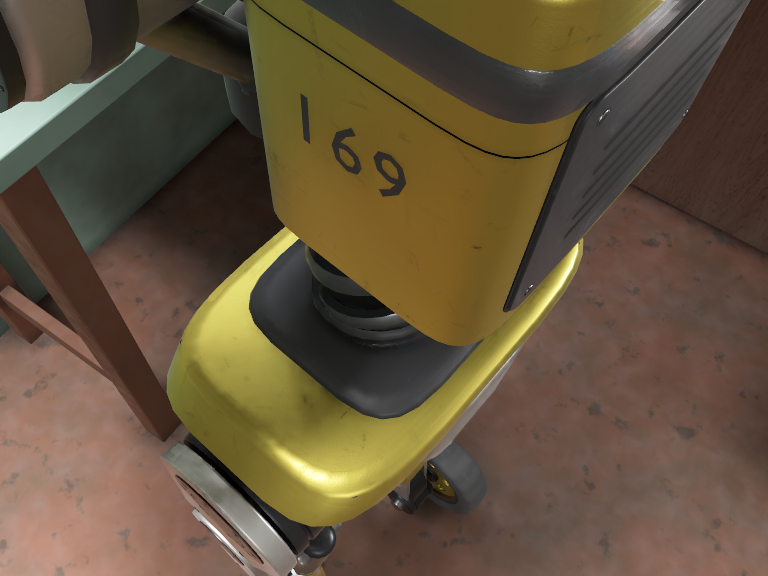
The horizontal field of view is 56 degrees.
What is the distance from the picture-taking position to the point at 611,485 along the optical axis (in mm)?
1375

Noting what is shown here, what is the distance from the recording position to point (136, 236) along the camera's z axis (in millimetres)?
1608

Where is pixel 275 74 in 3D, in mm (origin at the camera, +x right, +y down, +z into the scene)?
(-33, -65, 221)

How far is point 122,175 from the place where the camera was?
1.535m

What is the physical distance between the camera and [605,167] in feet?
0.755

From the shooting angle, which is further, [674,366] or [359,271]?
[674,366]

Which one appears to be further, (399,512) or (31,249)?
(399,512)

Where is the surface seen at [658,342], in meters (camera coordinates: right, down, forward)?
(0.577, 0.115, 1.533)

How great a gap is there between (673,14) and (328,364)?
11.72 inches

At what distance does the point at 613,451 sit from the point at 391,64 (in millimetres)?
1357

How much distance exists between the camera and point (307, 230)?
11.07 inches

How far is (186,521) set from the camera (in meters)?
1.307

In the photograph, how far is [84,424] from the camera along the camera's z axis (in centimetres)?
138.9

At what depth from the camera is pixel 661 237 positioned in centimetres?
167.0

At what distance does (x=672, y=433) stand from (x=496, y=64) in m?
1.426

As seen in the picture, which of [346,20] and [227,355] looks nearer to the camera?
[346,20]

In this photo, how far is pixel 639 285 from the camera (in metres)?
1.602

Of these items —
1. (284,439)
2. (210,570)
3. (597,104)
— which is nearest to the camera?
(597,104)

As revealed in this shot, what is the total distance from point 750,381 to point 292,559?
4.311 ft

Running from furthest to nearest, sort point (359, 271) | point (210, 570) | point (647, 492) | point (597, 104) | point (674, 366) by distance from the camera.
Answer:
point (674, 366)
point (647, 492)
point (210, 570)
point (359, 271)
point (597, 104)

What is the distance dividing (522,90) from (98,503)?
1.351 metres

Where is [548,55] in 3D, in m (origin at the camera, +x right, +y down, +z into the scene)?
(0.034, -0.048, 0.151)

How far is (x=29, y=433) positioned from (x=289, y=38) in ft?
4.531
